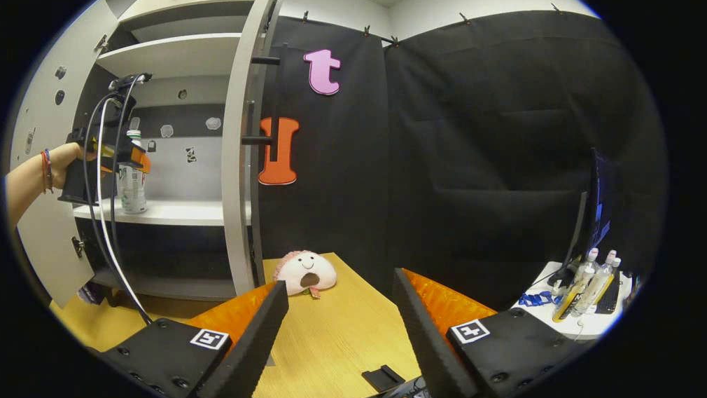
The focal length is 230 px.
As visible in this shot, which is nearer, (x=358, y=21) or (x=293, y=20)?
(x=293, y=20)

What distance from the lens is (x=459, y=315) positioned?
85mm

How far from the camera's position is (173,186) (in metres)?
0.496

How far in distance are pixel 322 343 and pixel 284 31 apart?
4.434ft

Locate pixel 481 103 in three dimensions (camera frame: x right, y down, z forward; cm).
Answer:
(54.7, -43.1, 74.1)

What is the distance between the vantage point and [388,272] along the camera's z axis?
1136 mm

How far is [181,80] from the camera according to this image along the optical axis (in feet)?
1.455

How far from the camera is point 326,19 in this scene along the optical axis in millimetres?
1001

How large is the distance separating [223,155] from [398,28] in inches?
76.62

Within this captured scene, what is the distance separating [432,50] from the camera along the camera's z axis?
2.779ft

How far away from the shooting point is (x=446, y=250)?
36.25 inches

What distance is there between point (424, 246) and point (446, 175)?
1.242ft

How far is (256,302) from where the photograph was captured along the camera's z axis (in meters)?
0.111

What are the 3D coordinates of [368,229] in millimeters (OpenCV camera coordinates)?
(72, 164, 1051)

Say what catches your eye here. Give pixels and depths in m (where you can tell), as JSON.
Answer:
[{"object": "white side table", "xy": [572, 328]}, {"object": "wooden table", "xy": [332, 345], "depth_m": 0.415}, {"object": "pink plush toy", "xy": [303, 270], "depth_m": 0.607}, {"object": "bottle", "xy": [129, 192]}]

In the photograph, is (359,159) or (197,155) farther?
(359,159)

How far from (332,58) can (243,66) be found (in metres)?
0.958

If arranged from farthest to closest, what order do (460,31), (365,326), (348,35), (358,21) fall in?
1. (358,21)
2. (348,35)
3. (460,31)
4. (365,326)
